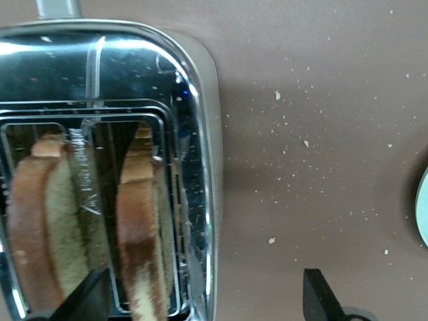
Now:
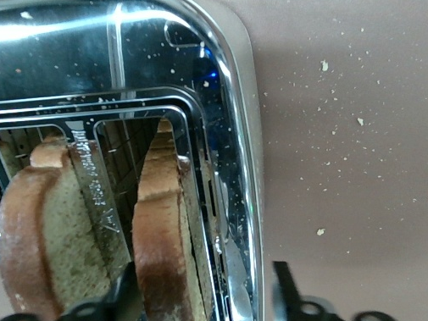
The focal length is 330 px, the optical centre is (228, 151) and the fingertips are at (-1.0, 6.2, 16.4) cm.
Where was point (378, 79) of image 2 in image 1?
[320, 109]
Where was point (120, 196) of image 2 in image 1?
[102, 186]
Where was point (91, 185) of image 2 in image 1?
[81, 173]
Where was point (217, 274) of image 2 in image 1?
[178, 255]
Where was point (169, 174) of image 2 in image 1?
[146, 166]
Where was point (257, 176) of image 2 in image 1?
[215, 174]
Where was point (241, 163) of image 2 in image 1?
[202, 160]
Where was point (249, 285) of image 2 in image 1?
[204, 265]
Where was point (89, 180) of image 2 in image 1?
[79, 170]
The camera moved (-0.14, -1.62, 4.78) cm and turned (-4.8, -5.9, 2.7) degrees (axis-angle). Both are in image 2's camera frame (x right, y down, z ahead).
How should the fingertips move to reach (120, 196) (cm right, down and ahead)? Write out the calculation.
Match in image 1: (102, 186)
Lens distortion: small
Corrected for the turn = (102, 186) rotated by (4.8, 5.9, -2.7) degrees = (141, 162)
Disparity in y = 162 − 196 = -34 px
Pixels from centre = 162 − 151 = 11 px
Depth = (focal length × move down − pixels from centre × move ahead) / disparity = (330 × (-1.62) − 11 × 4.78) / (-34) = (-534.6 − 52.58) / (-34) = -587.18 / (-34) = 17.3 cm
Right of the camera = (x − centre x) × depth / focal length = (120 − 228) × 17.3 / 330 = -5.7 cm
Down from the camera = (y − centre y) × depth / focal length = (196 − 151) × 17.3 / 330 = 2.4 cm
From the fingertips = (right, down, depth) − fingertips = (-5.7, 2.4, 17.3) − (-1.0, 6.2, 16.4) = (-4.7, -3.8, 0.9) cm
Between the fingers? no
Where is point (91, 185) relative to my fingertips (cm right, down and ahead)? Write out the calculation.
Match in image 1: (81, 173)
Lens distortion: small
Corrected for the turn = (81, 173) rotated by (4.8, 5.9, -2.7) degrees = (121, 151)
Disparity in y = 151 − 185 = -34 px
Pixels from centre = 151 − 151 = 0 px
Depth = (focal length × move down − pixels from centre × move ahead) / disparity = (330 × (-1.62) − 0 × 4.78) / (-34) = (-534.6 − 0) / (-34) = -534.6 / (-34) = 15.7 cm
Right of the camera = (x − centre x) × depth / focal length = (91 − 228) × 15.7 / 330 = -6.5 cm
Down from the camera = (y − centre y) × depth / focal length = (185 − 151) × 15.7 / 330 = 1.6 cm
From the fingertips = (right, down, depth) − fingertips = (-6.5, 1.6, 15.7) − (-1.0, 6.2, 16.4) = (-5.5, -4.6, -0.7) cm
Between the fingers? no
